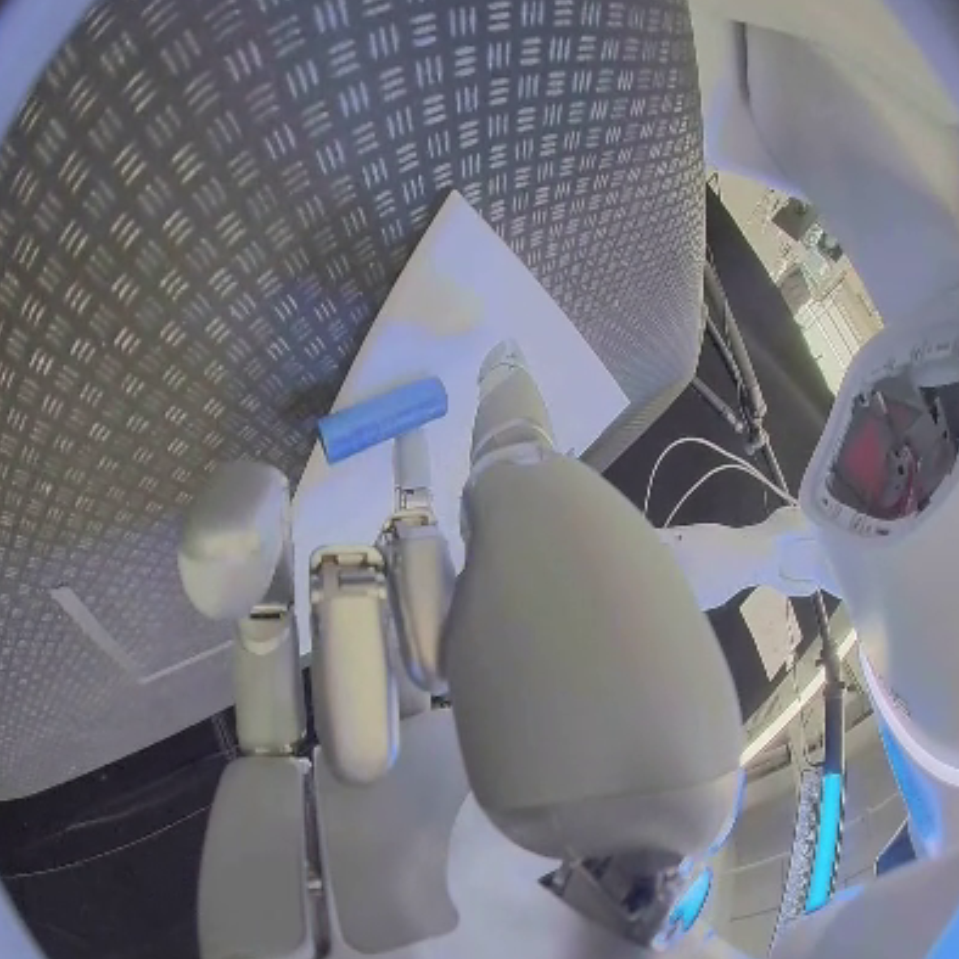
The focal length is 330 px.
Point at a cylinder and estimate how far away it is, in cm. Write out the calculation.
Pixel: (380, 417)
Edge pixels: (323, 443), (444, 392)
Size in the image = sqrt((444 - 323)**2 + (443 - 392)**2) = 131 px
Real size ~ 5.2 cm
Distance from the camera = focal length * real size / size in the image = 330 * 5.2 / 131 = 13.1 cm
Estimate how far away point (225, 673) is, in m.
0.248
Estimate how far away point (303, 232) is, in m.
0.069
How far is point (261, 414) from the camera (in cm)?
10.3
